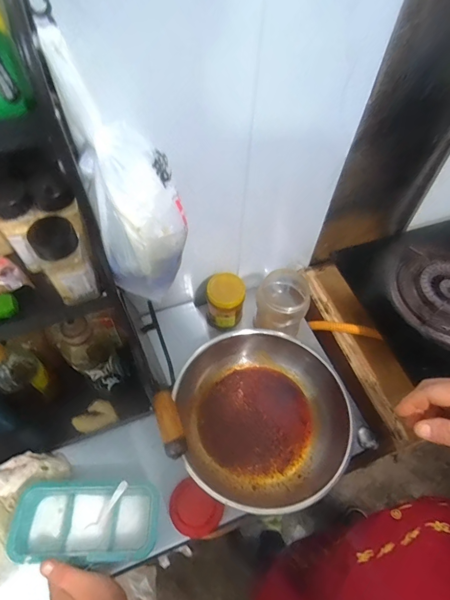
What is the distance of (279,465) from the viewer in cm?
60.7

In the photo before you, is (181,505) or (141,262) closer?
(141,262)

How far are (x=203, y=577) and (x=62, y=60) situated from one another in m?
1.36

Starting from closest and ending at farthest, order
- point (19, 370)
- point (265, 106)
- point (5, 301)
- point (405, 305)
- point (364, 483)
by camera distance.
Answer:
1. point (5, 301)
2. point (265, 106)
3. point (19, 370)
4. point (405, 305)
5. point (364, 483)

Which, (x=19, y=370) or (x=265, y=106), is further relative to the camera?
(x=19, y=370)

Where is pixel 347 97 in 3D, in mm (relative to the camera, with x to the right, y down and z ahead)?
(166, -275, 502)

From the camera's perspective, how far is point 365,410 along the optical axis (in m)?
0.68

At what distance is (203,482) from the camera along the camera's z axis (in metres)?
0.52

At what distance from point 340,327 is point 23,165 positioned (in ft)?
1.99

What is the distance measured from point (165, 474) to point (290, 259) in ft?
1.65

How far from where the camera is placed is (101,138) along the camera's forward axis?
0.32 m

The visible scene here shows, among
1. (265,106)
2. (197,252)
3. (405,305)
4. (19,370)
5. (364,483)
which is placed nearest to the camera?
(265,106)

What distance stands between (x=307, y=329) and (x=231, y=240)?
0.24 m

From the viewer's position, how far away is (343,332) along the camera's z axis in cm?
74.6

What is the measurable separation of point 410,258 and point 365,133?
0.27 m

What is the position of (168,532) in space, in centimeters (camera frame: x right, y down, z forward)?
(-8.3, 33.9, 54.0)

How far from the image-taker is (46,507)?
552 millimetres

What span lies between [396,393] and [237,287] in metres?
0.35

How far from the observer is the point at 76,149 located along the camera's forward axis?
338 mm

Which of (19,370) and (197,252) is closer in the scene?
(19,370)

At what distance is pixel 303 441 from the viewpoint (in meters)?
0.63

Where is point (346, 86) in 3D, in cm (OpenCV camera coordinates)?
(15.9, -27.9, 48.4)

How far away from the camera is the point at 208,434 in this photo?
62.7 cm
